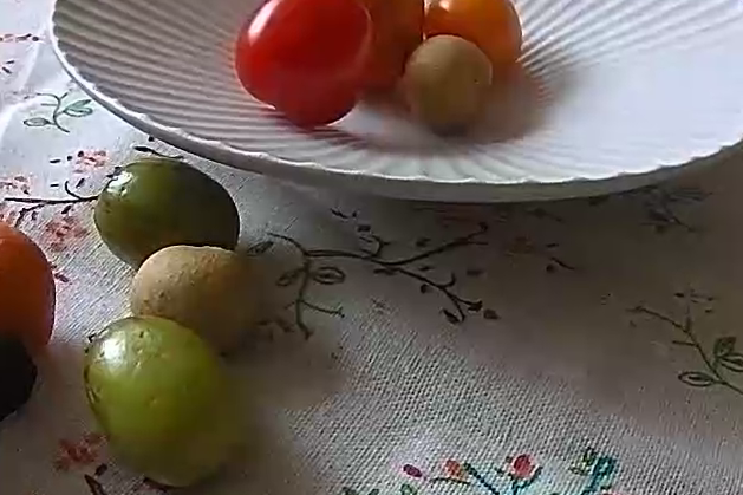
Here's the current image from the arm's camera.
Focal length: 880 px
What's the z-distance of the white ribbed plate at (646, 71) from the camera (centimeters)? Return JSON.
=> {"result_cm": 24.4}
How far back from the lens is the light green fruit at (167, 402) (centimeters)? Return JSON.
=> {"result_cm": 14.9}
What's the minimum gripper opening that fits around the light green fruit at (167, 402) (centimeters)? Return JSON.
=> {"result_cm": 2.5}
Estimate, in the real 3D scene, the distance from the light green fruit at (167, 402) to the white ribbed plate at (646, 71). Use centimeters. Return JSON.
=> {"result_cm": 17.3}
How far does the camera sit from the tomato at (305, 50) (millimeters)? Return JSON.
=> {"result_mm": 207}
